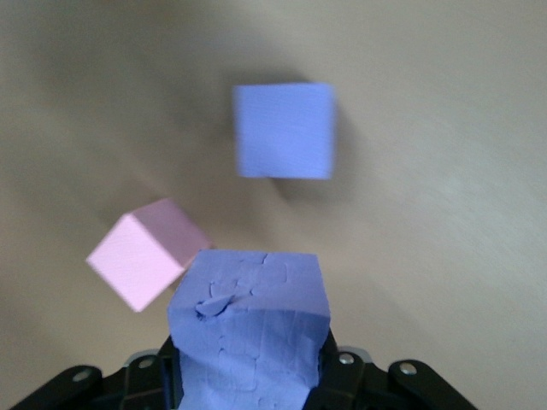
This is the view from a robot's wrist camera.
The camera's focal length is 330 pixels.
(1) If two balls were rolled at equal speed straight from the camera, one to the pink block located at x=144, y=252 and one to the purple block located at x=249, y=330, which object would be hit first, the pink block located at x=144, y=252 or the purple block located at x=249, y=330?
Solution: The purple block.
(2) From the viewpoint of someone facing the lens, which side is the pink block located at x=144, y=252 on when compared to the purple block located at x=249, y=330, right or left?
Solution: Right.
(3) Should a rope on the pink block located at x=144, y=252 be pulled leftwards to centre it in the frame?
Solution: No.
